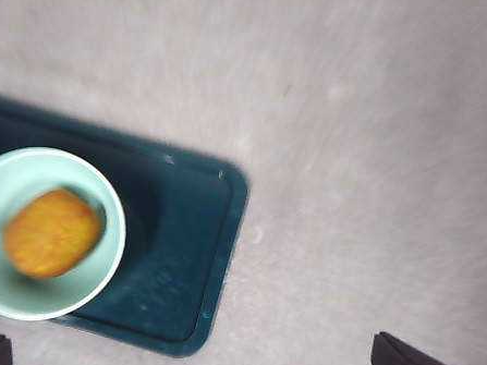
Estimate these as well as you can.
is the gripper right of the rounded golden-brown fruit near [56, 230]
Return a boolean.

True

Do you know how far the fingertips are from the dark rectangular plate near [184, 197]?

About 11 inches

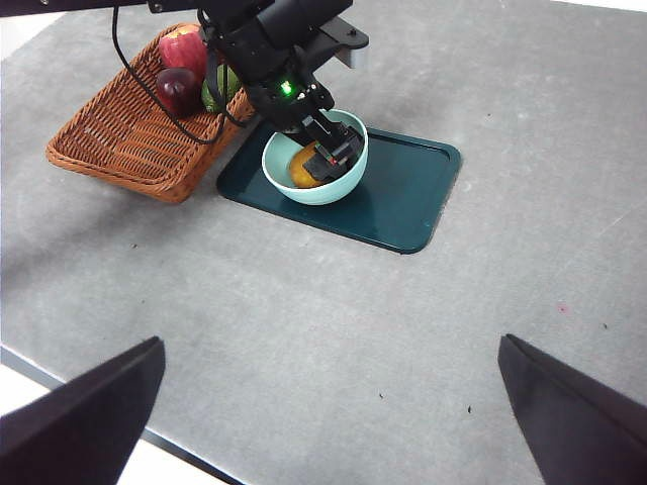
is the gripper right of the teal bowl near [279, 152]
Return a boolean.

True

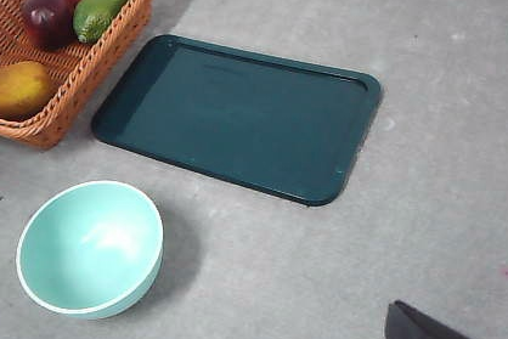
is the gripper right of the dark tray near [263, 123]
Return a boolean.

False

